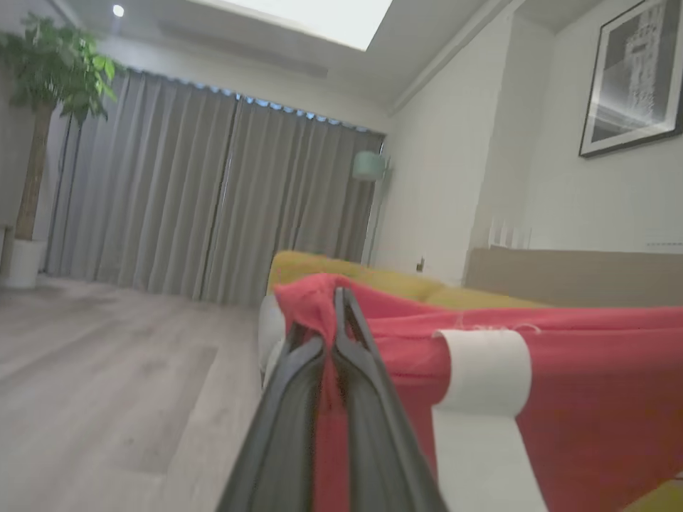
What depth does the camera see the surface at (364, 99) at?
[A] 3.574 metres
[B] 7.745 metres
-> A
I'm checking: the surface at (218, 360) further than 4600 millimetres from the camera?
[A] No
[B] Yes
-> A
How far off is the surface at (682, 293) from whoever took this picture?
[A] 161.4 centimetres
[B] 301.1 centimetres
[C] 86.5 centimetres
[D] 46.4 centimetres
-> C
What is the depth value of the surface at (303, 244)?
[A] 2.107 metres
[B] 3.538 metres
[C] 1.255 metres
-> B
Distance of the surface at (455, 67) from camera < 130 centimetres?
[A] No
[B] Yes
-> A
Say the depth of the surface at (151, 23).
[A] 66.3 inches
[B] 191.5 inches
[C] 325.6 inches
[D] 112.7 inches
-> D
